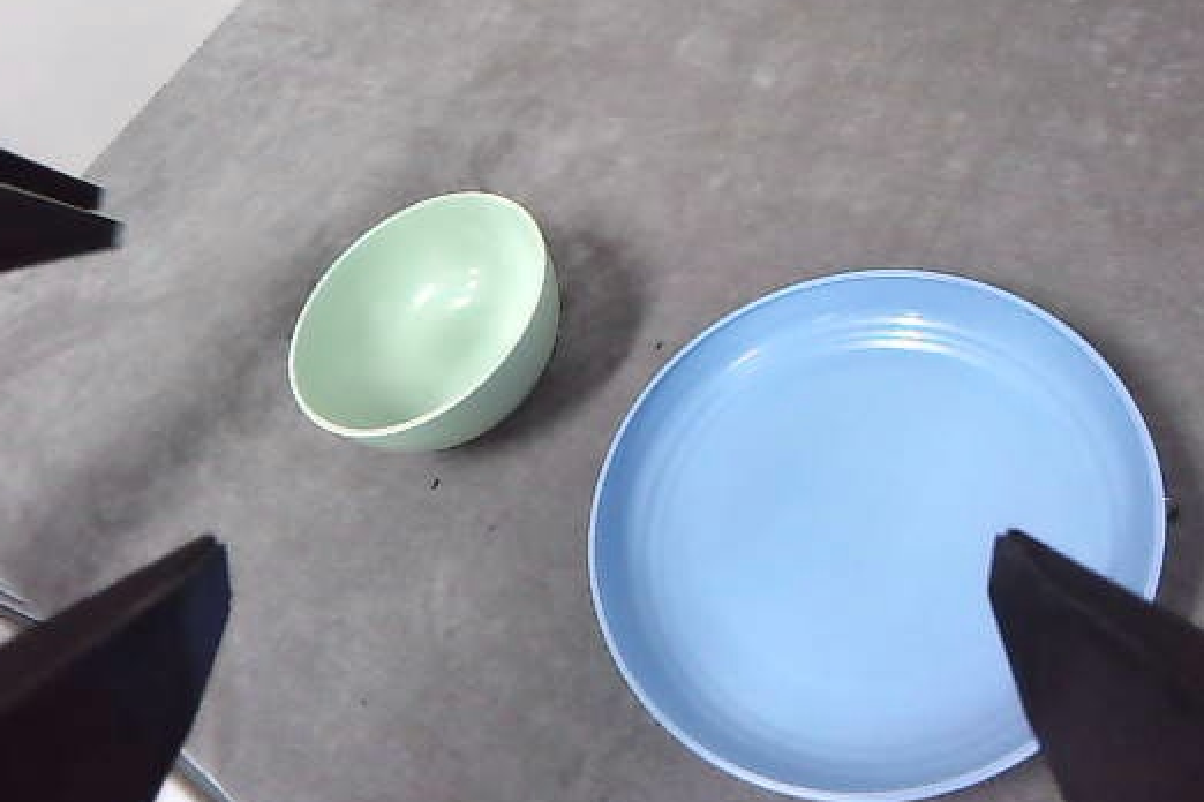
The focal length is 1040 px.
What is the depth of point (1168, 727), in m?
0.089
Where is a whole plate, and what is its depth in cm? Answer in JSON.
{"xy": [879, 528], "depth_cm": 37.7}
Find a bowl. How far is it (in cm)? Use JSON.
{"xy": [425, 321], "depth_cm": 54.7}
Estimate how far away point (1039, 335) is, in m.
0.374
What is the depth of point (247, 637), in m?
0.473
